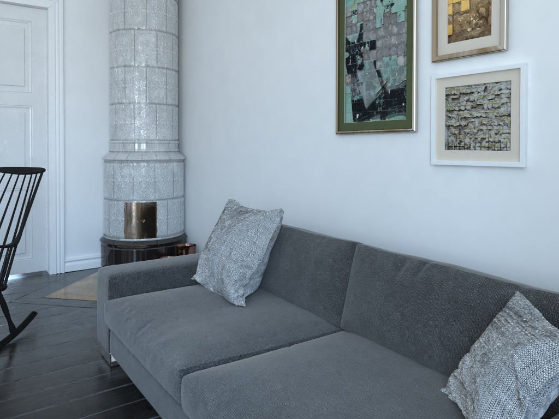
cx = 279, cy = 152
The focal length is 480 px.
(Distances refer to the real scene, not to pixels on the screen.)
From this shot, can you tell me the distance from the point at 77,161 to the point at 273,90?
219 centimetres

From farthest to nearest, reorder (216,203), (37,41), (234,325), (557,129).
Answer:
(37,41) → (216,203) → (234,325) → (557,129)

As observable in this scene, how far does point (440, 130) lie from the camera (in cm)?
217

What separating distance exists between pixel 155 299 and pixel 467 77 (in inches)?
70.1

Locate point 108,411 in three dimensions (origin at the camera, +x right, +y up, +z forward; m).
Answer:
(-0.74, -1.12, 2.08)

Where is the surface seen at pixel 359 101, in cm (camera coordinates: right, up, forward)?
(43, 27, 260)

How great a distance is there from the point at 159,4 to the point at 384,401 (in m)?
3.64

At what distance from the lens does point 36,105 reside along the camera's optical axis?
13.9 ft

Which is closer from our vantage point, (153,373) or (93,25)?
(153,373)

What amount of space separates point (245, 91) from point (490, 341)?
8.49ft

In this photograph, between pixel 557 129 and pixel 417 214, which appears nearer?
pixel 557 129

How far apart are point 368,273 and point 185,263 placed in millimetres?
1160

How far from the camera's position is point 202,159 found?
13.6 ft

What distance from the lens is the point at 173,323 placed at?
2.10 metres

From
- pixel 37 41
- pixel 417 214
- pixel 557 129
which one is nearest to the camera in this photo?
pixel 557 129

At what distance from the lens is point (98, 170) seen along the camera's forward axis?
4.50 m

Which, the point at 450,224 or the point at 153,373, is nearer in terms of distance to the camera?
the point at 153,373

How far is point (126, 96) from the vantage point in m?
4.10

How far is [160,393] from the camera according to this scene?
1.87 metres

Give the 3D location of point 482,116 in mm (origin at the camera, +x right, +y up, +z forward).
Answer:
(848, 149, 2005)

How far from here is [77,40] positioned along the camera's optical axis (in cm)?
438

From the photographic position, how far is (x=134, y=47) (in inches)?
161

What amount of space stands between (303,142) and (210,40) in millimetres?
1522
